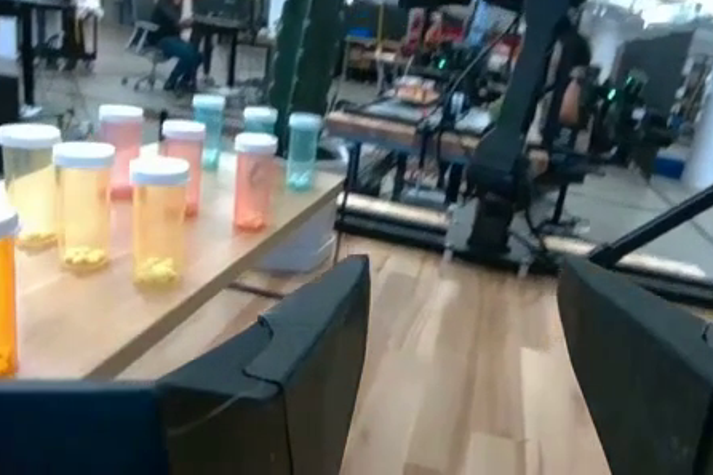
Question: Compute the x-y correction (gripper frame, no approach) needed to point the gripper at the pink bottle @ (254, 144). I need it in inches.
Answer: 4.8 in left and 1.2 in down

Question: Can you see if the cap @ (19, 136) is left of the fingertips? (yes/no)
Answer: yes

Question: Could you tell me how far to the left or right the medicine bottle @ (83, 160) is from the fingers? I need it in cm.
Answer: 17.4 cm left

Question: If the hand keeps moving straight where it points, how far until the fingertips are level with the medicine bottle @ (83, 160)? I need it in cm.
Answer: 13.8 cm

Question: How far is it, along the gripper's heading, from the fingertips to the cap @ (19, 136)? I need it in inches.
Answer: 6.2 in

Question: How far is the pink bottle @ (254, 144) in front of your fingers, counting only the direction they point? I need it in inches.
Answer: 8.9 in

